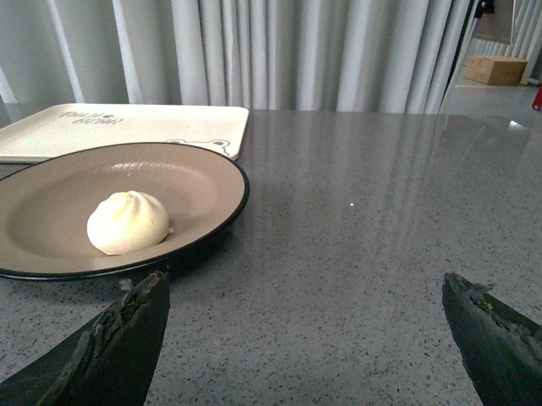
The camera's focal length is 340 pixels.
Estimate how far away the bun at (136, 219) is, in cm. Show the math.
Real span ≈ 5.9 cm
Endpoints: (86, 230), (167, 214)
Span in the image = √((167 - 86)² + (230 - 214)²) = 83 px
Distance from the camera = focal length × real span / span in the image = 340 × 5.9 / 83 = 24.2 cm
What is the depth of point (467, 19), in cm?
61.9
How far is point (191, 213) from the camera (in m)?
0.300
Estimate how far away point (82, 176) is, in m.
0.339
